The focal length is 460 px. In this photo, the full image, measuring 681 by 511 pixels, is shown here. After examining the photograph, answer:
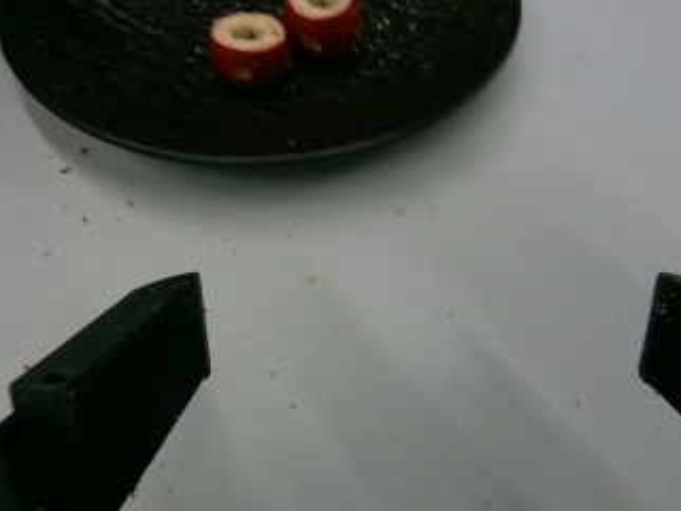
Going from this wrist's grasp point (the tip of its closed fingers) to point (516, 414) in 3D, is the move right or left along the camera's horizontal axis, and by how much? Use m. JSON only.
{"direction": "right", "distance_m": 0.031}

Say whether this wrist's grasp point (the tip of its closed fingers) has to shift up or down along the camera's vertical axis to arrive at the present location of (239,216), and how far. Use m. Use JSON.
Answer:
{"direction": "up", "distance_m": 0.020}

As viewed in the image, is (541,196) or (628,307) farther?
(541,196)

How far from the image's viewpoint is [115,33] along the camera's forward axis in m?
0.193

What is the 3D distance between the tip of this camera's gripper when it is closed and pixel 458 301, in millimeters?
39

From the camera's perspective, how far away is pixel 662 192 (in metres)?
0.164

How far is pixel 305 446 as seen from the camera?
0.406 feet

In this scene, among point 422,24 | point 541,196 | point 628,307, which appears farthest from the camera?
point 422,24

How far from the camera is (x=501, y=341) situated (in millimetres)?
137

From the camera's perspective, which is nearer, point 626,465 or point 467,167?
point 626,465

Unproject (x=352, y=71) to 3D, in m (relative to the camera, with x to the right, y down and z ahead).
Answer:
(0.005, -0.073, 0.183)

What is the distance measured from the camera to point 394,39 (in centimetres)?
19.2

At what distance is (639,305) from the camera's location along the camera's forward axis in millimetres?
141

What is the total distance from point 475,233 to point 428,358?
0.159 ft

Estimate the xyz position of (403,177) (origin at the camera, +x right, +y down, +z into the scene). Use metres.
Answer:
(0.023, -0.029, 0.169)

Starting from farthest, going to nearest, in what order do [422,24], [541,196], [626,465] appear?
[422,24], [541,196], [626,465]

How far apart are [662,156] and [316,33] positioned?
0.145 m

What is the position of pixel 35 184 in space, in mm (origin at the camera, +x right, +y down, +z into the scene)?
(-106, -25, 170)

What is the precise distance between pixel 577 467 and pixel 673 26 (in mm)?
223

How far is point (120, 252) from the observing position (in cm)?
15.5

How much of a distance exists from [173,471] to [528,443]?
9.4 centimetres

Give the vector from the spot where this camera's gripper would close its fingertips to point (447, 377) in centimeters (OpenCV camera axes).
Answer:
(1.3, 2.9, 2.1)

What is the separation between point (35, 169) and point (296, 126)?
9.6 centimetres

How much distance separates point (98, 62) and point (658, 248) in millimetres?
214

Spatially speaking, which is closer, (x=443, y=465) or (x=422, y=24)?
(x=443, y=465)

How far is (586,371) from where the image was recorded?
5.16 inches

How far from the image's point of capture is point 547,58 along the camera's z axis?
0.667 ft
